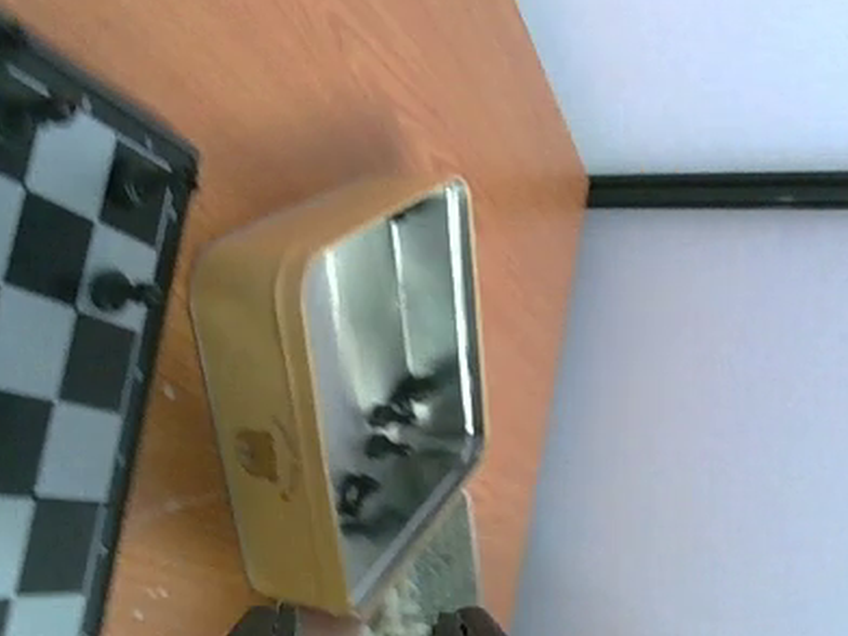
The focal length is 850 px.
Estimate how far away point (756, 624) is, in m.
0.754
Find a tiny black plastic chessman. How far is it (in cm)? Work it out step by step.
Pixel: (115, 290)
Edge pixels: (89, 290), (159, 290)
Size in the image = 159 - 89 = 70 px
Real size ≈ 2.6 cm
Depth = focal length · real size / size in the image = 850 · 2.6 / 70 = 31.6 cm
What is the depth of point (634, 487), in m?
0.842
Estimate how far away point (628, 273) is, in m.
0.931
